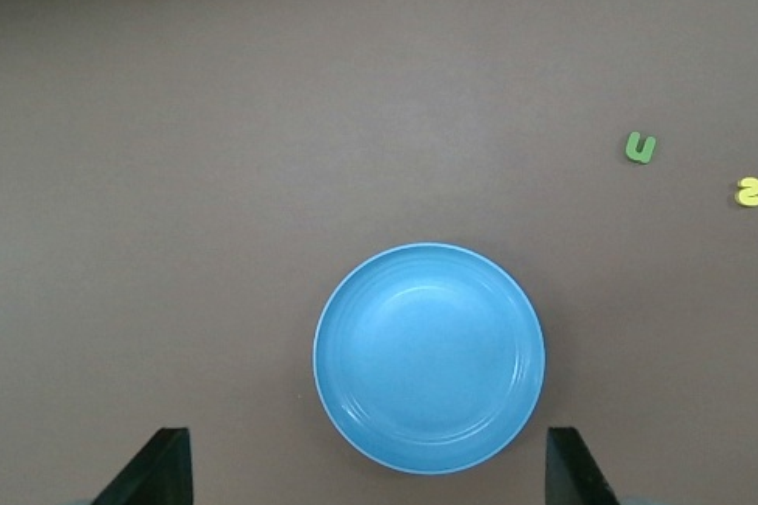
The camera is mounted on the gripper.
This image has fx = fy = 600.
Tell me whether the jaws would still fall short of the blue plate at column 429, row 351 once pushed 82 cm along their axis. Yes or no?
No.
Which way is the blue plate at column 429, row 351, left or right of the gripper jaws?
Right.
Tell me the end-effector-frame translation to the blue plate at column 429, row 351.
Right: 2.8 cm, down: 9.4 cm, forward: 36.1 cm.
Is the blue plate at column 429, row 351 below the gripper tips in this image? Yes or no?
No.
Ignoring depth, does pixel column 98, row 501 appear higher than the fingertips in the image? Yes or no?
No.
